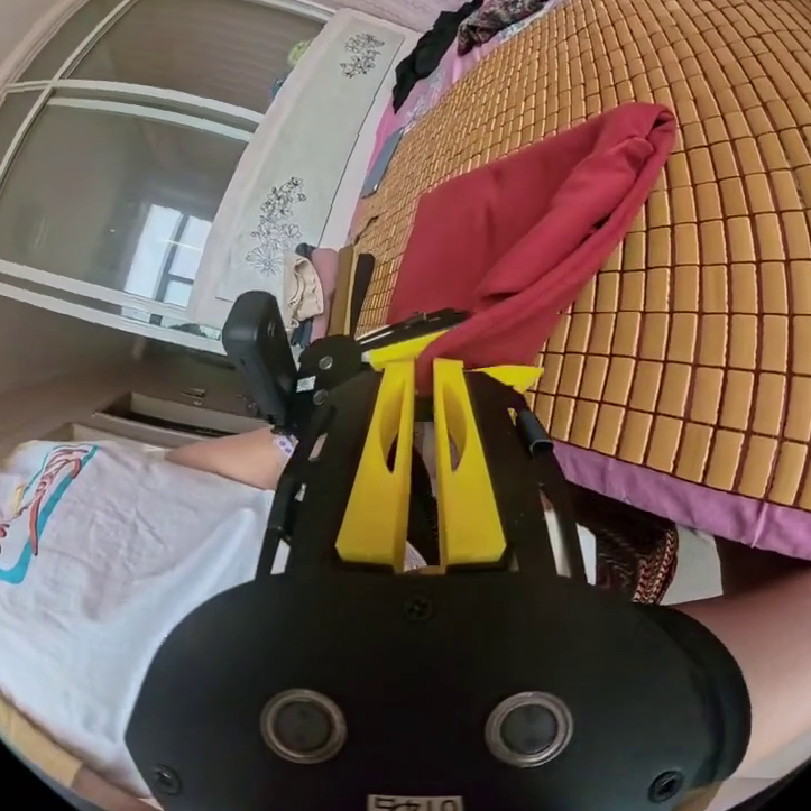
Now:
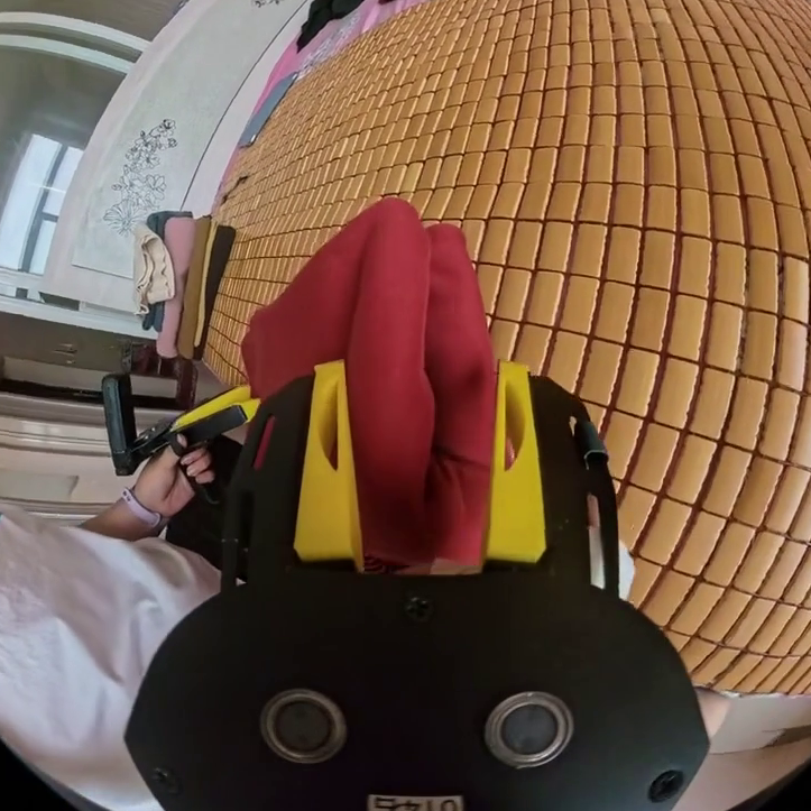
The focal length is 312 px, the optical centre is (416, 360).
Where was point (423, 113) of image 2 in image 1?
[530, 125]
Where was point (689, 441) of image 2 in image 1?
[792, 268]
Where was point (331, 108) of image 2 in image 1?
[448, 143]
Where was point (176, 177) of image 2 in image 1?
[309, 226]
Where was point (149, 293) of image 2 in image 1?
[300, 310]
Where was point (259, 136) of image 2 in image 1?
[381, 183]
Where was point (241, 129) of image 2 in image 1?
[361, 183]
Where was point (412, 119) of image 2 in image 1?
[522, 132]
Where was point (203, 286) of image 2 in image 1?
[349, 303]
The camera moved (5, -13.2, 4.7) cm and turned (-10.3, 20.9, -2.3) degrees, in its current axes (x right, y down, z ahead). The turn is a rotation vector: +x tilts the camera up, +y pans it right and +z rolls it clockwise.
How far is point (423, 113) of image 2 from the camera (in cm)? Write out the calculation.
In image 1: (530, 125)
Lens distortion: too large to triangulate
Depth by eye ≈ 32.8 cm
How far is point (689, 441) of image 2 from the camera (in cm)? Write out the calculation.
In image 1: (792, 268)
Lens distortion: too large to triangulate
Depth by eye ≈ 14.3 cm
